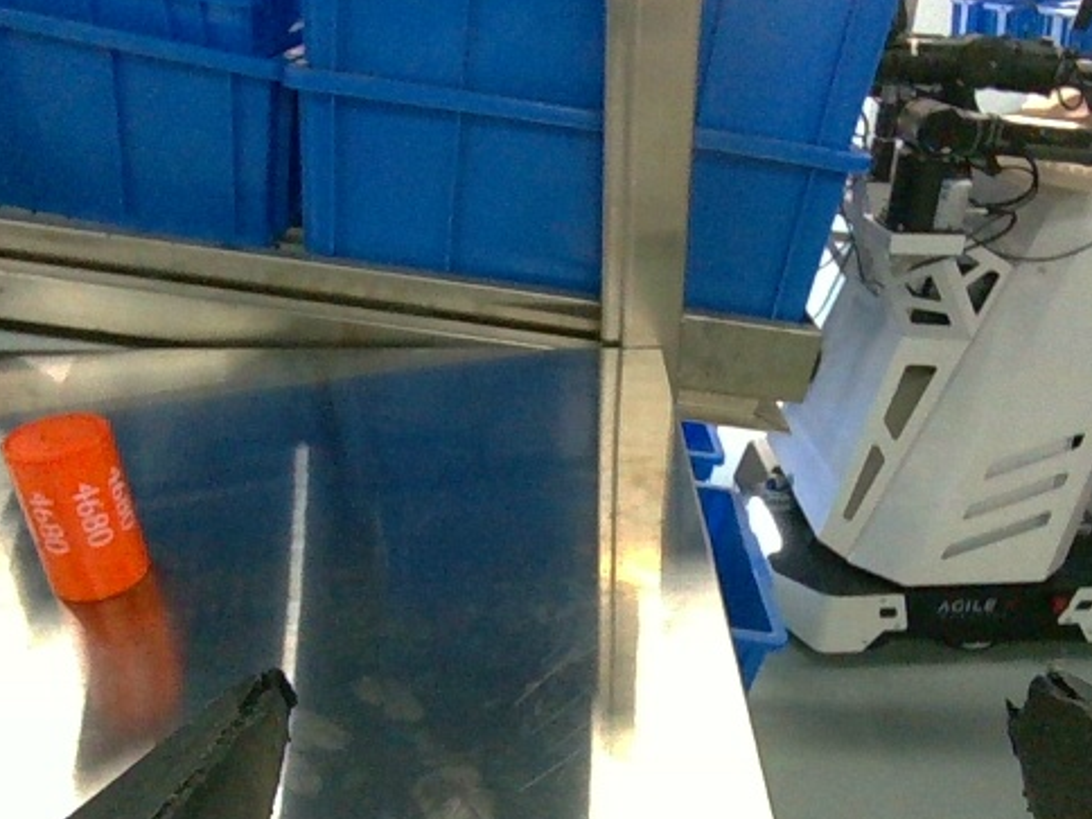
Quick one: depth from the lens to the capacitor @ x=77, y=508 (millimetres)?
425 millimetres.
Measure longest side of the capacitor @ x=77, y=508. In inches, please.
3.8 inches.
